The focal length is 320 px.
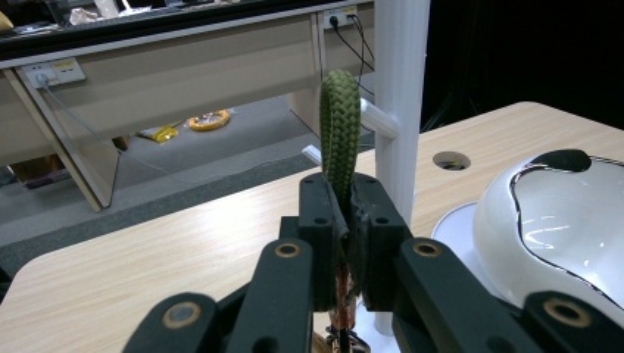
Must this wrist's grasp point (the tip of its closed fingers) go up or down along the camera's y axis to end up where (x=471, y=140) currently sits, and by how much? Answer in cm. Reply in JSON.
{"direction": "up", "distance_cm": 6.3}

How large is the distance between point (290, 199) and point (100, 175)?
1.450 metres

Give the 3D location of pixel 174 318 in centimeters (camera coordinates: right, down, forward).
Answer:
(-2.3, 2.4, 5.4)

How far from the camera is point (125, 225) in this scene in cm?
136.1

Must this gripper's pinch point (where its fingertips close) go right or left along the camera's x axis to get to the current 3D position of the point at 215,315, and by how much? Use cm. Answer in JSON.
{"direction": "left", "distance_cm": 2.7}

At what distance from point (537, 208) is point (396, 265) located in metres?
0.257

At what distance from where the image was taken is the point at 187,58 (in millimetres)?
1341

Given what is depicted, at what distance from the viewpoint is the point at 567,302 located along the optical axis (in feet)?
0.187

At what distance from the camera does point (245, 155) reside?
1.775m

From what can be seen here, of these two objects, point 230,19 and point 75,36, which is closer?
point 75,36

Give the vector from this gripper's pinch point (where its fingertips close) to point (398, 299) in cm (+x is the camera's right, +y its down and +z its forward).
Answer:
(1.1, 2.3, -3.6)

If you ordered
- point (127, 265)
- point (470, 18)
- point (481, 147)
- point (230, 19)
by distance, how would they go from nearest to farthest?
point (127, 265) → point (481, 147) → point (230, 19) → point (470, 18)

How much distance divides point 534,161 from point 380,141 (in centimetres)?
15.1

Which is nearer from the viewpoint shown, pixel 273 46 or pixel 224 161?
pixel 273 46

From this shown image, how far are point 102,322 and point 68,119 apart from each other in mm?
1282

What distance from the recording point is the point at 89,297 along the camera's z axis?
1.018ft

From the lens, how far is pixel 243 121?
7.027ft

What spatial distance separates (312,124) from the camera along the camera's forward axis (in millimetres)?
1892

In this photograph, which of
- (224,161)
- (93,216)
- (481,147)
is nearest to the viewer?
(481,147)

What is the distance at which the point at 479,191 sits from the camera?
38.8 centimetres

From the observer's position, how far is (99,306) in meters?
0.301

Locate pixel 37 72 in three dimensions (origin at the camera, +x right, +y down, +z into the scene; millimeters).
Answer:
(-961, -364, 1110)

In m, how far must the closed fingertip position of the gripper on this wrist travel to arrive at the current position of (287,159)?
1.595

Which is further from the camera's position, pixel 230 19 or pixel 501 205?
pixel 230 19

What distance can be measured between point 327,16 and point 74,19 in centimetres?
108.2

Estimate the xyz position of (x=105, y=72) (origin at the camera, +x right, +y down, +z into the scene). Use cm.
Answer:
(-79.9, -40.2, 122.4)

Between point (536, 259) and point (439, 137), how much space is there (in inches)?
13.33
